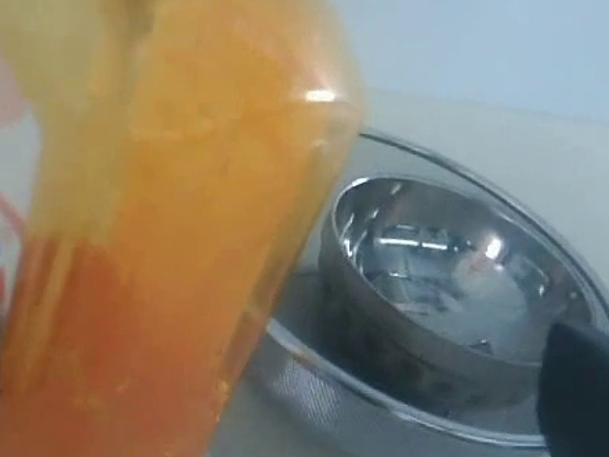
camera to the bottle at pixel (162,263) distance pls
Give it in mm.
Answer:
124
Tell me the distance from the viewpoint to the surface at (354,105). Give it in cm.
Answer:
61.7
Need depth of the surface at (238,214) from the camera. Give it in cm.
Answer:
12.6
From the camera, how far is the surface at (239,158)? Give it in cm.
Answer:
11.8
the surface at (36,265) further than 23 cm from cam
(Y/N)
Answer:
N
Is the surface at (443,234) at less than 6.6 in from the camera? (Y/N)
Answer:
N
